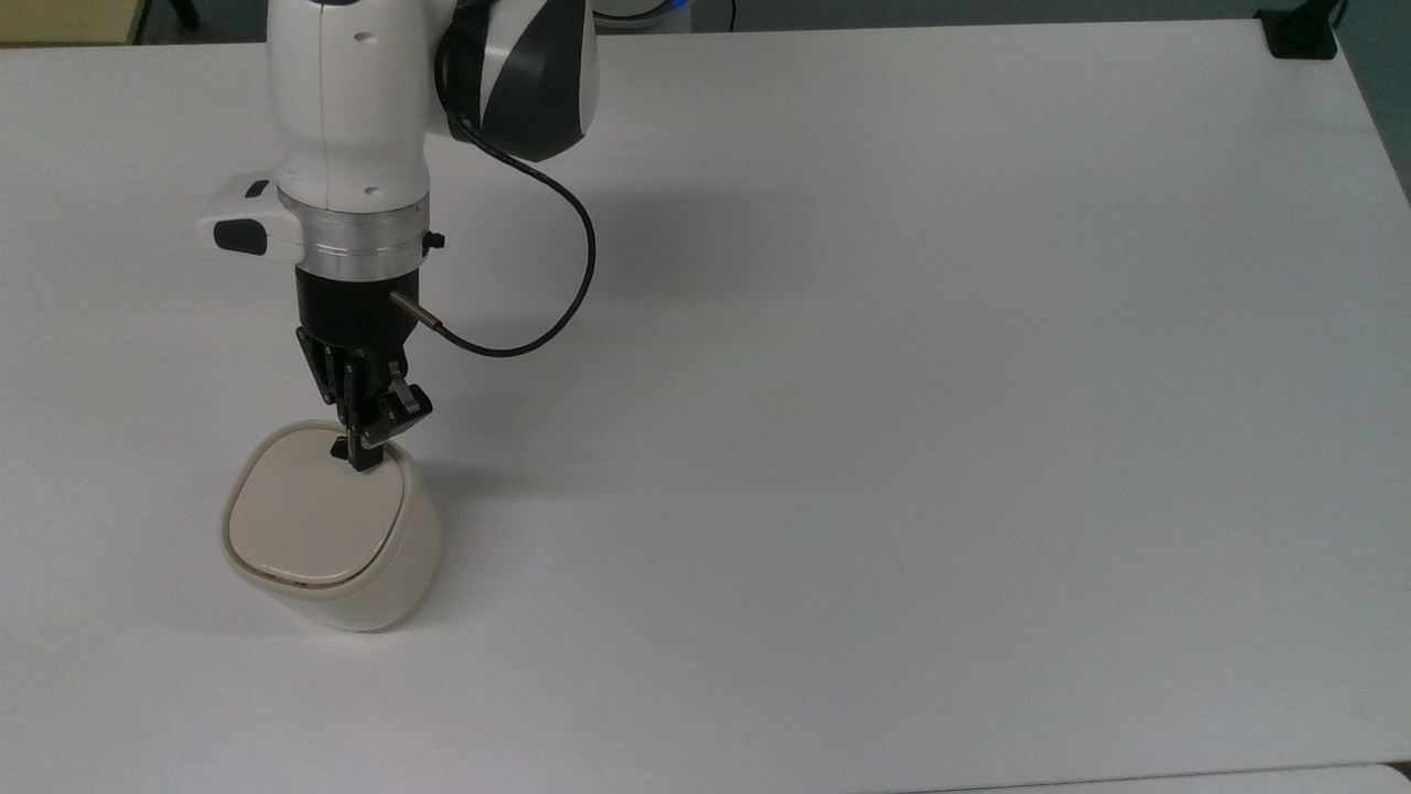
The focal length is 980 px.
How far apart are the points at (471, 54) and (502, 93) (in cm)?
2.8
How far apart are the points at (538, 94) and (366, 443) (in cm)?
28.1
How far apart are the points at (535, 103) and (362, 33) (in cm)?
11.8
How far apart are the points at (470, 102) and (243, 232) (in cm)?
15.5
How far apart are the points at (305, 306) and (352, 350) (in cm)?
3.9
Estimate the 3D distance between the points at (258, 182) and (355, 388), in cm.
14.5
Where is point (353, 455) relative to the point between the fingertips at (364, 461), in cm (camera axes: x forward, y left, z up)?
-1.7, 0.2, 0.5
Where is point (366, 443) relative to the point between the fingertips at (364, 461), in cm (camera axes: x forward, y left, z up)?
-3.0, -1.2, 1.5
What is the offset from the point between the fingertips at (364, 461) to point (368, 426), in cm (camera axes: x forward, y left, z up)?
-4.3, -1.8, 2.8
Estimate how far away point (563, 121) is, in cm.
61.8
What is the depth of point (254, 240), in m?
0.583
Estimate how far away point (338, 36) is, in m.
0.505
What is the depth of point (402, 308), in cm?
63.2
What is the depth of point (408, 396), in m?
0.655
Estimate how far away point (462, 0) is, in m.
0.597
